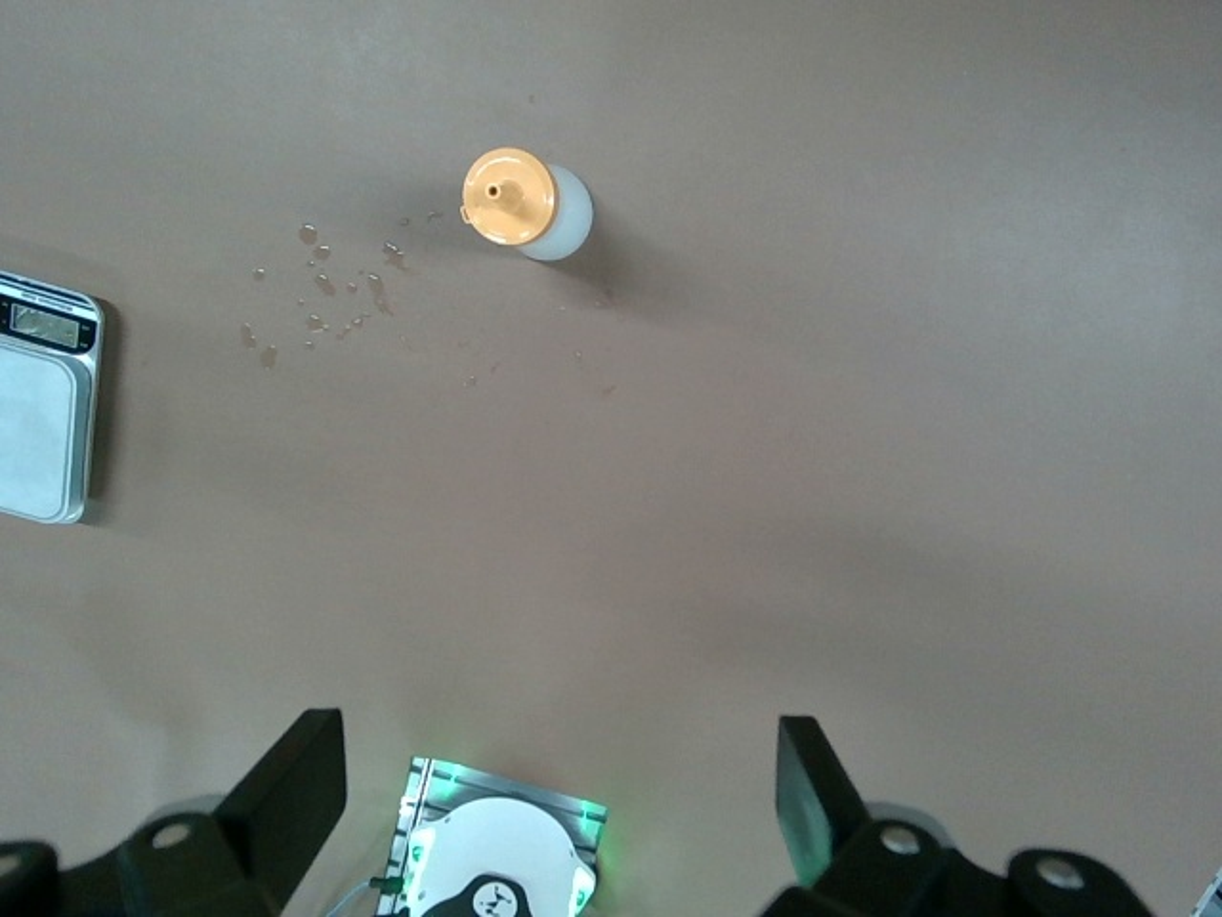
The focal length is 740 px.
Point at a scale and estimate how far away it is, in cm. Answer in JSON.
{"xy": [48, 323], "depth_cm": 59.5}
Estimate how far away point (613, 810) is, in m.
0.719
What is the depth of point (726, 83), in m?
0.547
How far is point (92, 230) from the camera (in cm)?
59.5
